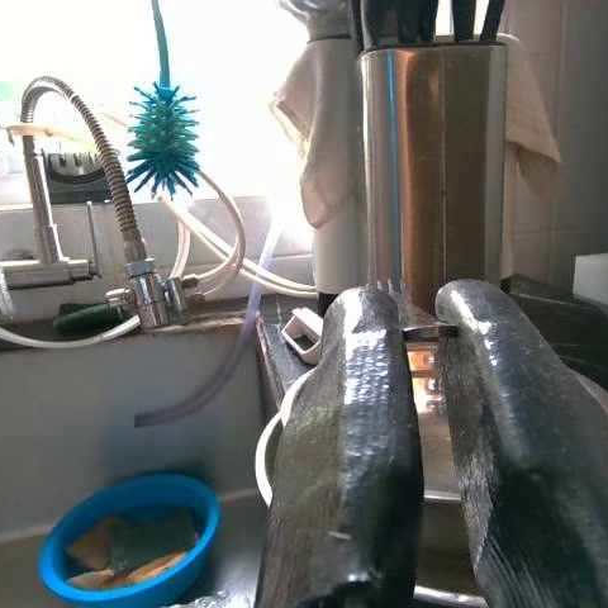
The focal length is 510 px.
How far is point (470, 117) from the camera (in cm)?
35.9
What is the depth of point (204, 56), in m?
0.557
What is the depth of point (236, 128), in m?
0.573
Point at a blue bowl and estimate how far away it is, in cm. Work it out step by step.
Position in the image: (152, 494)
Endpoints: (46, 540), (210, 540)
Apparent size = 210 − 46 = 164 px
Actual size ≈ 16.4 cm
Distance from the camera = focal length × actual size ÷ apparent size = 510 × 16.4 ÷ 164 = 51.0 cm
